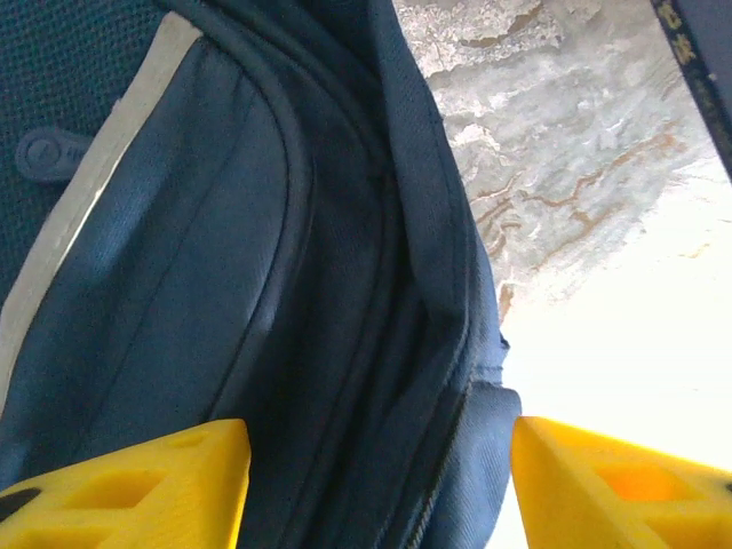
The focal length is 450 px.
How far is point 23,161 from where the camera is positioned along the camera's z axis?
10.8 cm

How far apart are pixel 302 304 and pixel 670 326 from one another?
164 mm

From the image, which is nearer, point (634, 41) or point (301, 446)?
point (301, 446)

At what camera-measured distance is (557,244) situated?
0.613 ft

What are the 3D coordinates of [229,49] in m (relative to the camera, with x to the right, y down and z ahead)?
(-0.036, -0.056, 0.111)

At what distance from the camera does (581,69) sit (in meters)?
0.190

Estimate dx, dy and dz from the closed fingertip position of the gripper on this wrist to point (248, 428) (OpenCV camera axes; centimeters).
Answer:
(-3.2, 0.3, 1.7)

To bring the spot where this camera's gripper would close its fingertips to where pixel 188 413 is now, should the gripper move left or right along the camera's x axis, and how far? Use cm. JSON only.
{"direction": "left", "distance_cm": 4.4}

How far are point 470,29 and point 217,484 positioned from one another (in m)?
0.191

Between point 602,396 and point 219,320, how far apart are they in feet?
0.524

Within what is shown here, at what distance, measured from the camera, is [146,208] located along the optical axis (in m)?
0.110

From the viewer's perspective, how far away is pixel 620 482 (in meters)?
0.070

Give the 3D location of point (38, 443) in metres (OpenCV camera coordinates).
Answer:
(-0.081, 0.041, 0.108)

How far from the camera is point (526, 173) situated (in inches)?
7.36

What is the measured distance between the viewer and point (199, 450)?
7.5 cm

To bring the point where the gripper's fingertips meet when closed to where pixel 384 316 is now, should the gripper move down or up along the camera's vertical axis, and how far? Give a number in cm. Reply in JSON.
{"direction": "up", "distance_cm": 2.5}

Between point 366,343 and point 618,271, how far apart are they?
131mm

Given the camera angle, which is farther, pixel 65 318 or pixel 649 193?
pixel 649 193

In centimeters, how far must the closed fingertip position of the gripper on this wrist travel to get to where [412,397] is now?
1.2

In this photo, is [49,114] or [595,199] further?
[595,199]

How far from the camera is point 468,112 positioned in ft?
0.612

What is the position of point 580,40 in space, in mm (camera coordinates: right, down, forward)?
(89, -100, 190)

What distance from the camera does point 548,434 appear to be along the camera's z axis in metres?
0.079

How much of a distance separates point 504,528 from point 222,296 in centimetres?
15.3
